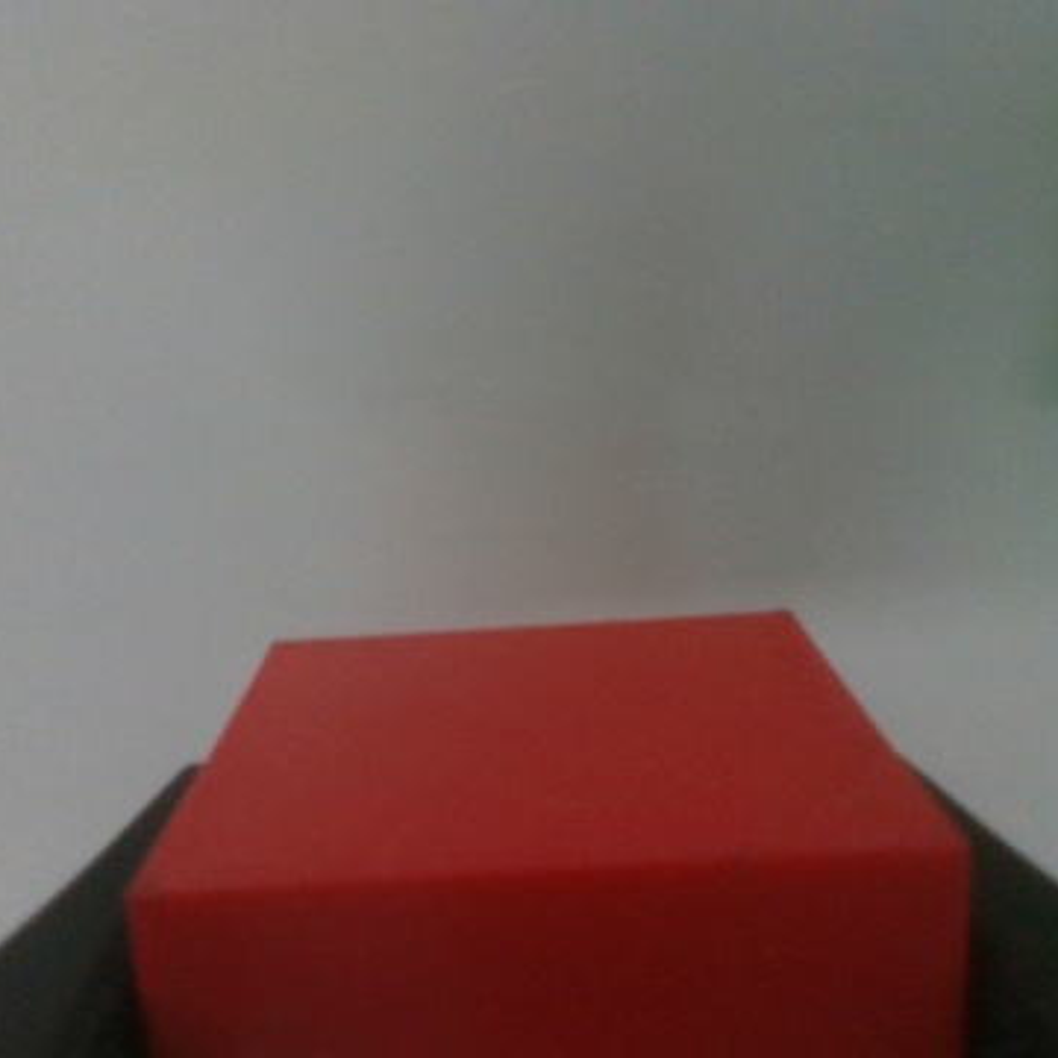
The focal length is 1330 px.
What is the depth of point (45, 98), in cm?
16.0
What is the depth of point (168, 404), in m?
0.168
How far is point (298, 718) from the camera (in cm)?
11.7
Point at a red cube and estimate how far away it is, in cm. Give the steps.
Position in the image: (545, 824)
Edges: (160, 836), (962, 836)
Apparent size = 962 − 160 = 802 px
Physical size ≈ 5.6 cm
Depth = focal length × physical size / apparent size = 1330 × 5.6 / 802 = 9.3 cm
